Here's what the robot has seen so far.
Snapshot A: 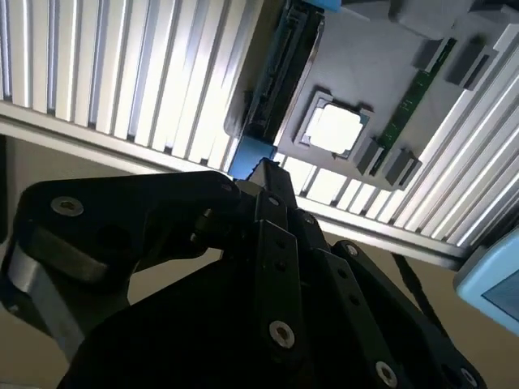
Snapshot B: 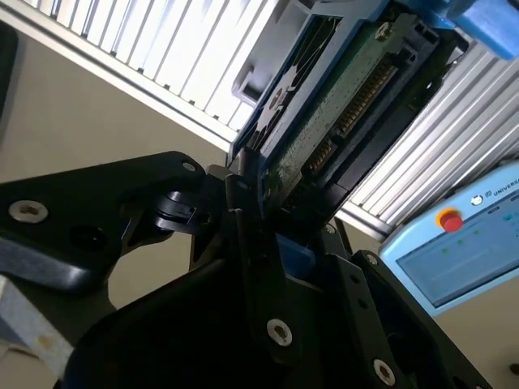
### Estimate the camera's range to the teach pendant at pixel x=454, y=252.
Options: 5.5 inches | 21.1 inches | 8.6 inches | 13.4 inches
21.1 inches

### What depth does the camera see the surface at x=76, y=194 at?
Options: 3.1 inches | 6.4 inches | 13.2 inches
3.1 inches

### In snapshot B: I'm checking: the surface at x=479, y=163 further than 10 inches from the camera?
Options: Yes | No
Yes

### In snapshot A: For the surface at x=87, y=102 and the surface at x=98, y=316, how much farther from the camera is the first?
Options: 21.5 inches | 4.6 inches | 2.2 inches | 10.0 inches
10.0 inches

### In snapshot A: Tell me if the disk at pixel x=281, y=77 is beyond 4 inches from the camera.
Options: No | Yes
Yes

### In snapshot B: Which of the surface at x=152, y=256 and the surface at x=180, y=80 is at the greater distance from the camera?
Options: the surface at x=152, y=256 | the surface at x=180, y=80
the surface at x=152, y=256

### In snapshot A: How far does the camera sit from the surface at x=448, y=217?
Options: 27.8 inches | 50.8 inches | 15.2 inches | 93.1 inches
15.2 inches

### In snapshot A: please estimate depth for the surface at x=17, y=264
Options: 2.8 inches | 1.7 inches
2.8 inches

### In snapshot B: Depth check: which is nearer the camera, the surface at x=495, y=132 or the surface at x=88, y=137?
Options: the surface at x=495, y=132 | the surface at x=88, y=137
the surface at x=495, y=132

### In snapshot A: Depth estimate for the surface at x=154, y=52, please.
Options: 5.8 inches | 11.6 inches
11.6 inches

